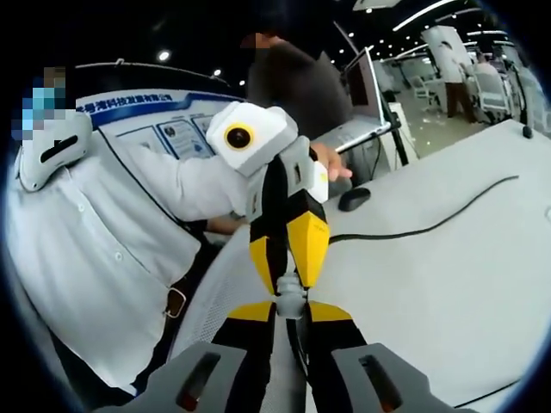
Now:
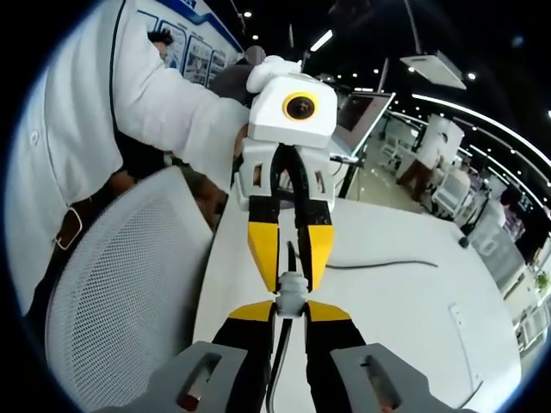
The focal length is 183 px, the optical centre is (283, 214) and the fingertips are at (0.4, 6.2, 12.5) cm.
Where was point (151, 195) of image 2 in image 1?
[235, 254]
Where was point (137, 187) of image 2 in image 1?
[220, 253]
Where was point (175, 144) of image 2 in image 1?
[227, 207]
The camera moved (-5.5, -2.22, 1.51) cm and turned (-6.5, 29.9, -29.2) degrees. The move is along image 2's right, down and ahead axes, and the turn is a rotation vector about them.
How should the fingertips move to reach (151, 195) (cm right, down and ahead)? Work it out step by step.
In image 1: (235, 254)
Lens distortion: too large to triangulate
Estimated depth ≈ 21.8 cm
Right of the camera ≈ -19.3 cm
Down from the camera ≈ -2.8 cm
From the fingertips = (right, down, depth) − fingertips = (-19.3, -2.8, 21.8) − (0.4, 6.2, 12.5) = (-19.7, -9.0, 9.3) cm
Between the fingers? no
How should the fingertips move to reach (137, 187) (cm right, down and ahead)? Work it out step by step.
In image 1: (220, 253)
Lens distortion: too large to triangulate
Estimated depth ≈ 19.3 cm
Right of the camera ≈ -20.3 cm
Down from the camera ≈ -3.8 cm
From the fingertips = (right, down, depth) − fingertips = (-20.3, -3.8, 19.3) − (0.4, 6.2, 12.5) = (-20.7, -10.0, 6.8) cm
Between the fingers? no
